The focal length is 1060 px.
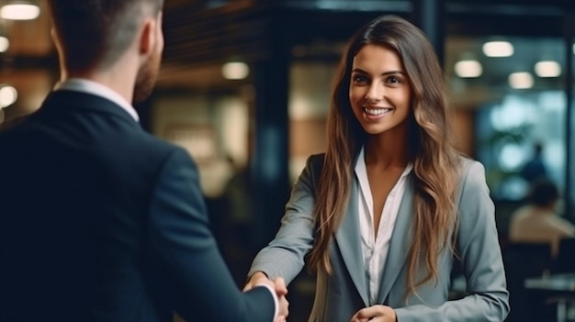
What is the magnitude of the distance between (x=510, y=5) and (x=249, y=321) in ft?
24.2

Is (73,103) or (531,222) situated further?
(531,222)

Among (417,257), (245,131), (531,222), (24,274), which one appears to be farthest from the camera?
(245,131)

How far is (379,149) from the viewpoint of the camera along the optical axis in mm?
2637

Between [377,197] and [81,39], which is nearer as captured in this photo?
[81,39]

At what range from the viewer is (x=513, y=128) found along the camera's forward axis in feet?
38.8

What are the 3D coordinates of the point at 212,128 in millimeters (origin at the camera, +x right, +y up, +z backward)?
(-1092, 469, -15445)

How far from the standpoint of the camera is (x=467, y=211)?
2.47 m

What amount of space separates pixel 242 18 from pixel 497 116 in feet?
14.5

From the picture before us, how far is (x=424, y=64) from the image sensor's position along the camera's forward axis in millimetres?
2520

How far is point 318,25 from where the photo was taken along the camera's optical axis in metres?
8.41

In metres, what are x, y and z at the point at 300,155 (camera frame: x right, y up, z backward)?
(0.13, 0.06, -10.71)

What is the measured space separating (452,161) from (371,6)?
5714mm

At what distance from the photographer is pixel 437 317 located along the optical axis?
2.41m

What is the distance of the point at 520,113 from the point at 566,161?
305 cm

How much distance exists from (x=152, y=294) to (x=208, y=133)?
1392cm

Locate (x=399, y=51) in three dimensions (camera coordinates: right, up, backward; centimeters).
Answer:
(26, 26, -250)

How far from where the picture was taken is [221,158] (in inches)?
602

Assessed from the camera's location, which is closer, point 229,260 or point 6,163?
point 6,163

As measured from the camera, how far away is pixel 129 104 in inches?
73.8

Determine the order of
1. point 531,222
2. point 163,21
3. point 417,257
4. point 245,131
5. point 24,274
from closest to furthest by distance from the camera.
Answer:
point 24,274 → point 417,257 → point 531,222 → point 163,21 → point 245,131

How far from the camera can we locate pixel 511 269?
596 centimetres

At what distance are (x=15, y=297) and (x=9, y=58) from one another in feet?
33.3
